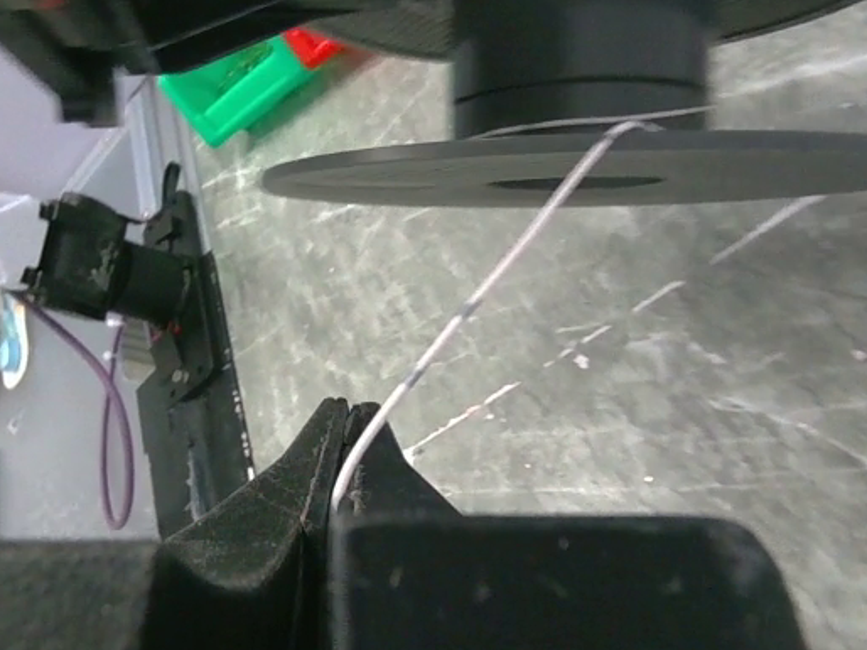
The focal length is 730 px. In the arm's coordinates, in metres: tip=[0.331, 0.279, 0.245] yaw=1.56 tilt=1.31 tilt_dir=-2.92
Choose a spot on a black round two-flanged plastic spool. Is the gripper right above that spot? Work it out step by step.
Black round two-flanged plastic spool: pixel (589, 7)
Going straight down, the gripper lands at: (726, 508)
Offset right in the picture ≈ 0.042 m (as if seen from straight overhead; perspective puts the point's pixel left of the landing spot)
Offset up in the picture ≈ 0.110 m
Picture right, in the arm's axes = (cos(yaw), sin(yaw)) = (cos(1.56), sin(1.56)) = (0.011, 1.000)
Picture up, in the arm's axes = (-sin(yaw), cos(yaw)) = (-1.000, 0.011)
Move = offset right × picture right + offset up × picture up = 0.042 × (0.011, 1.000) + 0.110 × (-1.000, 0.011) = (-0.110, 0.043) m
Goal = tip + move = (0.331, 0.279) + (-0.110, 0.043) = (0.221, 0.322) m
Distance to move = √((-0.110)² + 0.043²) = 0.118 m
Lined up (within 0.02 m)? 0.118 ≥ 0.02, so no
